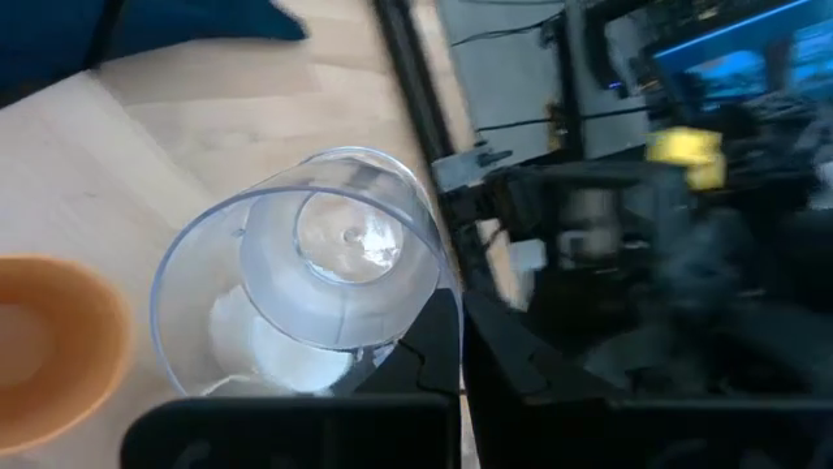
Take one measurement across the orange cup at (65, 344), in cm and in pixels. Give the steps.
Actual span ~ 7.3 cm
Endpoints: (65, 261), (65, 429)
Apparent span = 429 - 261 = 168 px
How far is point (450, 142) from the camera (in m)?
0.695
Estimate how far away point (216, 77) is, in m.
0.412
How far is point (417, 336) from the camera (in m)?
0.078
